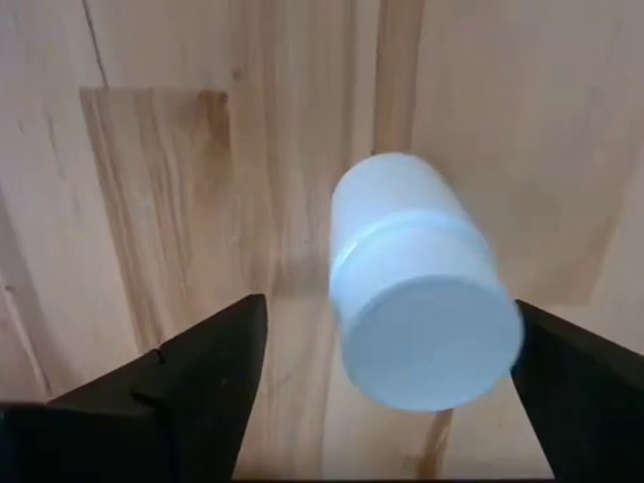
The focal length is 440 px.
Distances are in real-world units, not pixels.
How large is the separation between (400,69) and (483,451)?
0.576ft

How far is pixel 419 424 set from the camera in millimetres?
193

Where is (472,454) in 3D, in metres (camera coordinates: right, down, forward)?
(0.072, 0.101, 0.201)

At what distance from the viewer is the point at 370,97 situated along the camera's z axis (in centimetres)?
13.7

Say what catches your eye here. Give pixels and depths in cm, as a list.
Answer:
- bottle [421, 315]: 8.8 cm

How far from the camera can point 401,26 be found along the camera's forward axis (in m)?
0.128

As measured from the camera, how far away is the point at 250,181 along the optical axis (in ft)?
0.486

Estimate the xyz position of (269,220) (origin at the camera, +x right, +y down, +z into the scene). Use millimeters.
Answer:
(-18, -7, 154)

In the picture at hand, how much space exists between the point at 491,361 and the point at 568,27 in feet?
0.345

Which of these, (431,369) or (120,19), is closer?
(431,369)

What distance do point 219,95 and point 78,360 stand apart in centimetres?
12.0

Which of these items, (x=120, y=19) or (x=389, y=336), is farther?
(x=120, y=19)

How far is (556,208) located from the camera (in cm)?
15.1

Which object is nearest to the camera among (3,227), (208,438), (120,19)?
(208,438)

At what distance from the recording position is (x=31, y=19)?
0.129m

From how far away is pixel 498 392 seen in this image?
0.185m

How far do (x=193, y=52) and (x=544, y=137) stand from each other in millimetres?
115

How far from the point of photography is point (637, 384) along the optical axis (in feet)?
0.203
